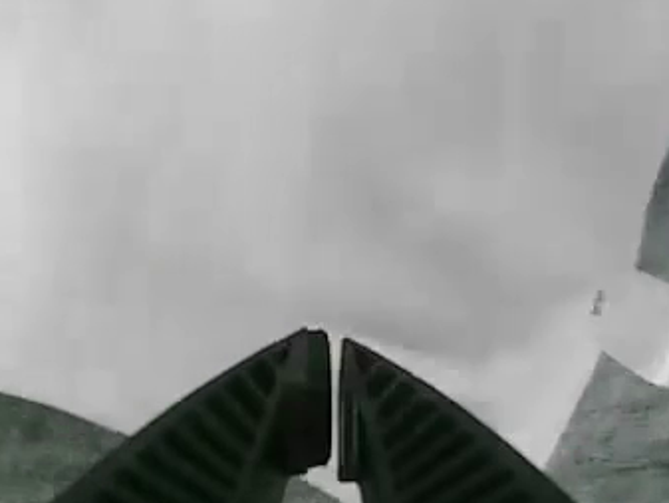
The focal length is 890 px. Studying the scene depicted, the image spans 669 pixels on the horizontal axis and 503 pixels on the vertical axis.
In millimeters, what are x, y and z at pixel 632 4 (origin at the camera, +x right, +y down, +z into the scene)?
(45, -38, 133)

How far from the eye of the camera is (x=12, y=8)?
15.0 centimetres

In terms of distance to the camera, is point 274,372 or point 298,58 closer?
point 274,372

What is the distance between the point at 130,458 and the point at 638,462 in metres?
0.119

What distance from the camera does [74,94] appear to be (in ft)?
0.513

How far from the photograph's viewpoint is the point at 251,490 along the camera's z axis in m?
0.103

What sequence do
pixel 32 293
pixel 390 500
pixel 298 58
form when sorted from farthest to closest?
pixel 32 293
pixel 298 58
pixel 390 500

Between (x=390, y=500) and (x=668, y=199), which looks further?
(x=668, y=199)

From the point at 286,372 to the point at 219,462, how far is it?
0.065 ft

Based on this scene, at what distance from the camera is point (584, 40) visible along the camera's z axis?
137 mm

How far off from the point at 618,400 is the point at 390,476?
89mm

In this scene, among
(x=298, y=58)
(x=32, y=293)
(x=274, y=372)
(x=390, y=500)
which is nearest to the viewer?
(x=390, y=500)

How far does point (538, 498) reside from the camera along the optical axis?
0.317 feet

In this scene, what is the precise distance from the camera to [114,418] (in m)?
0.183

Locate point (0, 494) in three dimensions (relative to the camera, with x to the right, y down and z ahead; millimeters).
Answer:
(-76, 55, 214)

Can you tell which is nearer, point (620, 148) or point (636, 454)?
point (620, 148)

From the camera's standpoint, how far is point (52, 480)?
0.208 m

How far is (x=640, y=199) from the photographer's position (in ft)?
0.491

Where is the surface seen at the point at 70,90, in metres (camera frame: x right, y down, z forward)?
(-0.045, -0.028, 0.156)

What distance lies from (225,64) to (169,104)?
0.013 metres

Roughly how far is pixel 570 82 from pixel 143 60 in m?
0.071

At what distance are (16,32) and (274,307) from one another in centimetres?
6.5

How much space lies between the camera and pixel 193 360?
0.178 m
